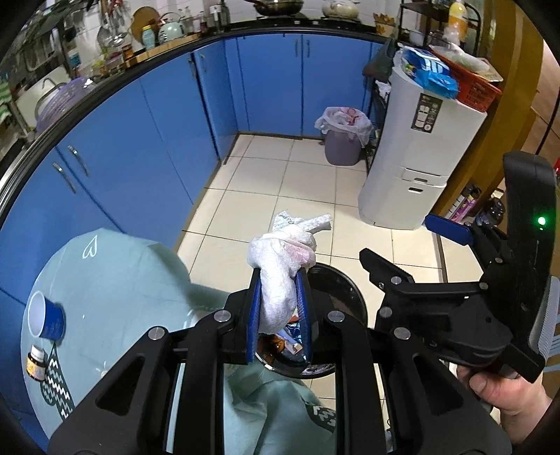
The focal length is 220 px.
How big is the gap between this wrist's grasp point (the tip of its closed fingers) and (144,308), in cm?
20.9

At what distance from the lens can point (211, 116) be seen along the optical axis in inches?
39.82

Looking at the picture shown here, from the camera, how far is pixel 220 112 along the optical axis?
3.609 feet

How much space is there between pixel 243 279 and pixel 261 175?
2.042ft

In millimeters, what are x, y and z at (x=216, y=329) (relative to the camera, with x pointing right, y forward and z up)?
(-23, 70, -38)

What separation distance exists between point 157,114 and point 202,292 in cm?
71.0

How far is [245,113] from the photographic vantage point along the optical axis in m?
1.307

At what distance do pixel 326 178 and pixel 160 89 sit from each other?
95.2 centimetres

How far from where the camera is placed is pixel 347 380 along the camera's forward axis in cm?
4.7

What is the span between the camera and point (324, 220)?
0.134 metres

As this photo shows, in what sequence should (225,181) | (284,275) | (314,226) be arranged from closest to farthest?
(284,275) → (314,226) → (225,181)

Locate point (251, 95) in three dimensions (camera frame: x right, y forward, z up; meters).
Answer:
(-0.177, 1.186, 0.819)

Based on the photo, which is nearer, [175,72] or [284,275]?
[284,275]

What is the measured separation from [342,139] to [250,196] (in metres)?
0.590

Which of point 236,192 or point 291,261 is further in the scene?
point 236,192

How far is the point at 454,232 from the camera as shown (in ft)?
0.504

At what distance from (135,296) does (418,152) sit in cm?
85.1

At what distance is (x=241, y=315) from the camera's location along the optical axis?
79mm

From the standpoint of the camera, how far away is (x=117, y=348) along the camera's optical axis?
18.8cm

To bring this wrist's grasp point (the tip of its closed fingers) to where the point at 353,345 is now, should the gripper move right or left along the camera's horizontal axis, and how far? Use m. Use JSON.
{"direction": "right", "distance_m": 0.025}

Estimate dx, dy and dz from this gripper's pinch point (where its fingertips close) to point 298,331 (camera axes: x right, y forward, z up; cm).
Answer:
(5.2, 38.8, -24.4)

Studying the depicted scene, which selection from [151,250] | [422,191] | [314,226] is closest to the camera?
[314,226]

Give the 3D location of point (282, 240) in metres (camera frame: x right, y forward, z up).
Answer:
(0.002, 0.125, -0.009)

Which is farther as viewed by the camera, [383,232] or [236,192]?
[236,192]

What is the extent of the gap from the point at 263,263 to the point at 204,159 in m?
1.102

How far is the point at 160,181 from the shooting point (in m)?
0.761

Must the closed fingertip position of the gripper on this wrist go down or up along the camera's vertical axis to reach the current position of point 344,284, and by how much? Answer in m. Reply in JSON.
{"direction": "down", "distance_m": 0.078}
